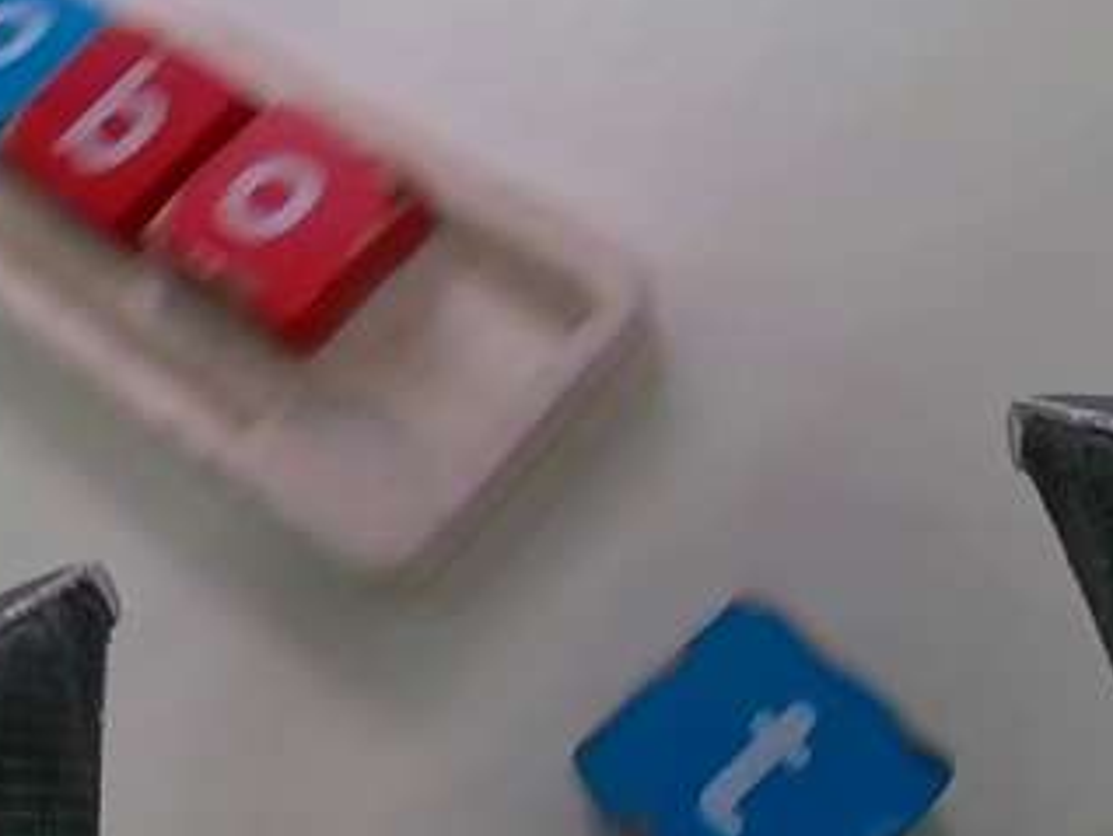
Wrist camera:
Jaw opening for the red block seen at 127,117?
(A) 1.6 cm
(B) 3.1 cm
B
Tell me which of the blue block seen at 757,771 and the wooden tray seen at 376,442 is more distant from the lens.
(A) the blue block
(B) the wooden tray
B
